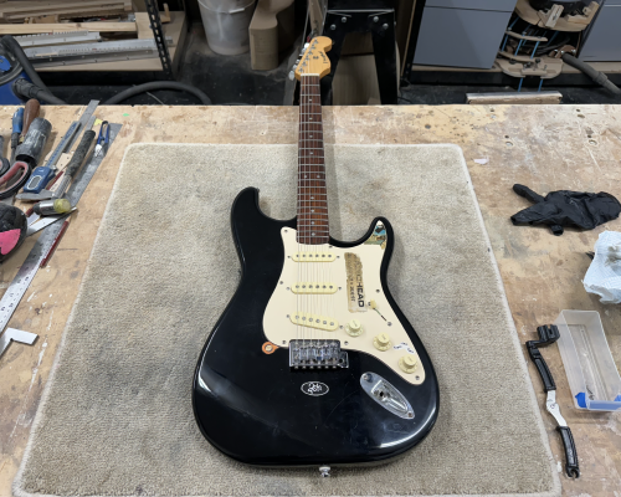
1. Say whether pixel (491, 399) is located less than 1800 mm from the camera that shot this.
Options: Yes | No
Yes
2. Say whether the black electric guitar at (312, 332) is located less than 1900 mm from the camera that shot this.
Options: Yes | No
Yes
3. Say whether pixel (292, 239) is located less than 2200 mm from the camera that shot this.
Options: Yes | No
Yes
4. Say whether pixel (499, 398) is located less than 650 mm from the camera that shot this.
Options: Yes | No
No
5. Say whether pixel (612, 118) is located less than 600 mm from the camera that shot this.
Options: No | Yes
No
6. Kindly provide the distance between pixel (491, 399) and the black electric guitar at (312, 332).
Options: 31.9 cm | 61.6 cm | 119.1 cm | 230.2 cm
31.9 cm
